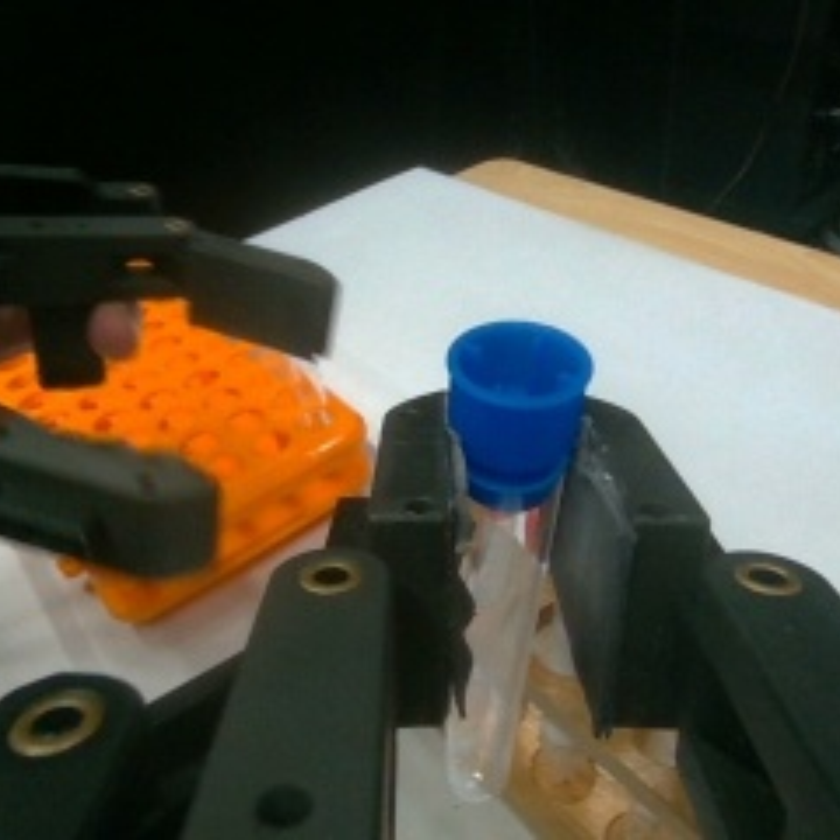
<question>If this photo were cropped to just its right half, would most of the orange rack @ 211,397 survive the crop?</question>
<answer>no</answer>
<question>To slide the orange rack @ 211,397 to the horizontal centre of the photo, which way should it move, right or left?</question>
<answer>right</answer>
